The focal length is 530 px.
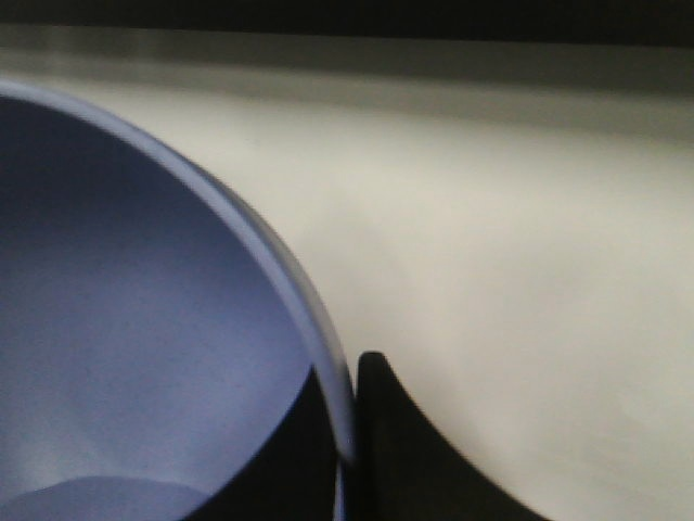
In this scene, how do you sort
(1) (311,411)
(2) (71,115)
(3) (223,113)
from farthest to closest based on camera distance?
(3) (223,113), (2) (71,115), (1) (311,411)

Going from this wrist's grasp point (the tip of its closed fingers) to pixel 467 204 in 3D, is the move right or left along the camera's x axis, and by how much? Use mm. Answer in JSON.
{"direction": "right", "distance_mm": 75}

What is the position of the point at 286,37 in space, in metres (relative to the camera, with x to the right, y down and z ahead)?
(-0.044, -0.144, 0.364)

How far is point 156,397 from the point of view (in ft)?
0.499

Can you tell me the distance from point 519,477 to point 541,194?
211 mm

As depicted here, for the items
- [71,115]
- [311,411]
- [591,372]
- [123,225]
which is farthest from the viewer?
[591,372]

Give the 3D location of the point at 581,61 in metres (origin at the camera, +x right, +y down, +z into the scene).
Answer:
(0.124, -0.101, 0.289)

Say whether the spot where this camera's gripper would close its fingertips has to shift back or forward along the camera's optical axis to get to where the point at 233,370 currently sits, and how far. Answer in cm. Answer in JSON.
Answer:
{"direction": "forward", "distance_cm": 3.0}

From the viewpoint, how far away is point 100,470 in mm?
152

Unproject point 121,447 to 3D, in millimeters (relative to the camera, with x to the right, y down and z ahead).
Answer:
(-65, 57, 153)

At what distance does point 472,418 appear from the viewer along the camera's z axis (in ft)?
1.298

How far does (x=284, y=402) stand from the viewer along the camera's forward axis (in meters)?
0.142

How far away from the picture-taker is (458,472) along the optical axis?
0.071 metres

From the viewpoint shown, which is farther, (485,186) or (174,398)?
(485,186)

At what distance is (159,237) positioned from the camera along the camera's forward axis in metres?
0.142

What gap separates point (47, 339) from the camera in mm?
152

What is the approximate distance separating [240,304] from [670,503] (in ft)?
1.129

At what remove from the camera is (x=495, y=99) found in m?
0.317

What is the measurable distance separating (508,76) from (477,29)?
0.237 ft

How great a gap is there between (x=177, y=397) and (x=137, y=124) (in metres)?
0.364

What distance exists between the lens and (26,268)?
0.148 meters

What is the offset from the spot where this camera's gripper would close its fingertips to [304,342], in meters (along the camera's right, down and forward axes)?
(-0.012, -0.009, 0.013)

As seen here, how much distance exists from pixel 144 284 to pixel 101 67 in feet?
1.237

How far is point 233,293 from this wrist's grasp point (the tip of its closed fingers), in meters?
0.045

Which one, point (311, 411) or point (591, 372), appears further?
point (591, 372)

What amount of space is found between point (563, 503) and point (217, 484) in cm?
32.0
